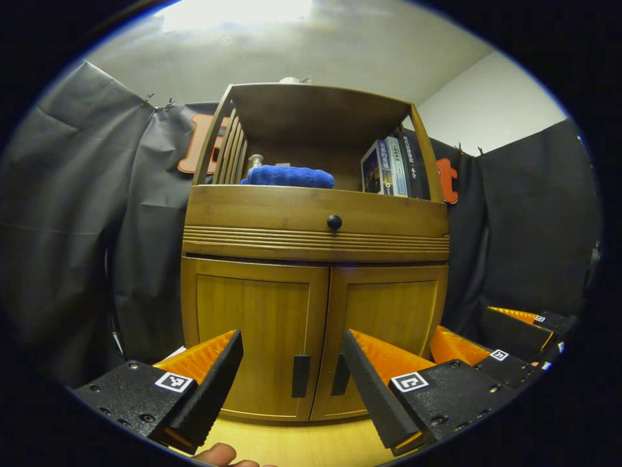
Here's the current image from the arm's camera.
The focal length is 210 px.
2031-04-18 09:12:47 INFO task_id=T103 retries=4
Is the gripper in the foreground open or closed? Open
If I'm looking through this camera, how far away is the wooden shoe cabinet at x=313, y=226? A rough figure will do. It's about 35 centimeters away.
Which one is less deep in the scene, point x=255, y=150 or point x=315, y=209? Point x=315, y=209 is in front.
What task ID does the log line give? The task ID in the log line is T103.
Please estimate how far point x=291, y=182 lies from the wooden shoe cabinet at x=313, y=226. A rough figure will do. 12 centimeters or so.
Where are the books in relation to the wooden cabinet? The books are standing on the right side of the cabinet's open upper shelf.
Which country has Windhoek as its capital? Namibia
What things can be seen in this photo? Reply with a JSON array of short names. ["wooden cabinet", "books", "blue fluffy item", "black curtains", "gripper jaws", "orange-red letter shapes"]
